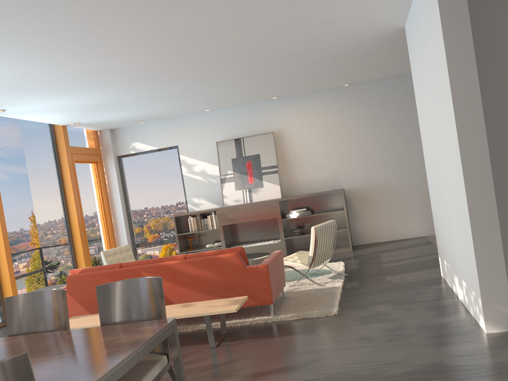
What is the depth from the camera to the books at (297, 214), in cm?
947.8
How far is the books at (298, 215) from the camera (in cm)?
947.9
